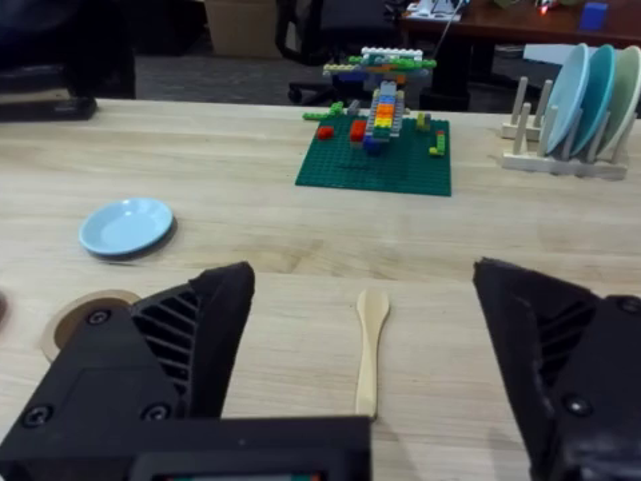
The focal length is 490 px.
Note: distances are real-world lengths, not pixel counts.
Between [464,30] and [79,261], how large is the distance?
3.686ft

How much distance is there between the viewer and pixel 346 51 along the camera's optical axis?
6.656 ft

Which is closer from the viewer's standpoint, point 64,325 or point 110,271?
point 64,325

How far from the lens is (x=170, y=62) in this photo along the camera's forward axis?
3070 millimetres

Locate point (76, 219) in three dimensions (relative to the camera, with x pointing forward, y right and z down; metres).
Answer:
(0.482, -0.229, -0.020)

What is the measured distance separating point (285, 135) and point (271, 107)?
81 mm

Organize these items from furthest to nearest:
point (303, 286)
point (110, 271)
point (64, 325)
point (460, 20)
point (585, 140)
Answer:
point (460, 20) → point (585, 140) → point (110, 271) → point (303, 286) → point (64, 325)

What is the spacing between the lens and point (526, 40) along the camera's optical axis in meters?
1.179

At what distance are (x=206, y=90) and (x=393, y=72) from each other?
2.427m

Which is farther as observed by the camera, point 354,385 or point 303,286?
point 303,286

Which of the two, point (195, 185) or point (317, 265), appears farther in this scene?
point (195, 185)

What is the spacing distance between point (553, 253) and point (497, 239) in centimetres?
4.9

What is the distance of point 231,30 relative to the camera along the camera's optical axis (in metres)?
2.990

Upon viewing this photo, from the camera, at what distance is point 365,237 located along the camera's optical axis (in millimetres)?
441

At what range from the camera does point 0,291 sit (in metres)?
0.414

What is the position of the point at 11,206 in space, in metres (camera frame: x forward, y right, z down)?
(0.504, -0.301, -0.034)

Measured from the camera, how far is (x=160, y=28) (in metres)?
2.998

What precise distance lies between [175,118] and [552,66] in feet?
8.982

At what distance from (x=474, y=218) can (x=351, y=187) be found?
0.128 metres

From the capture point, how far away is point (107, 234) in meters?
0.457

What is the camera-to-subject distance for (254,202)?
0.491 meters

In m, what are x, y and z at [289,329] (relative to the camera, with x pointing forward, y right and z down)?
(0.366, -0.023, 0.066)

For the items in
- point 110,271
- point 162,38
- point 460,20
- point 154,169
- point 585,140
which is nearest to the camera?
point 110,271
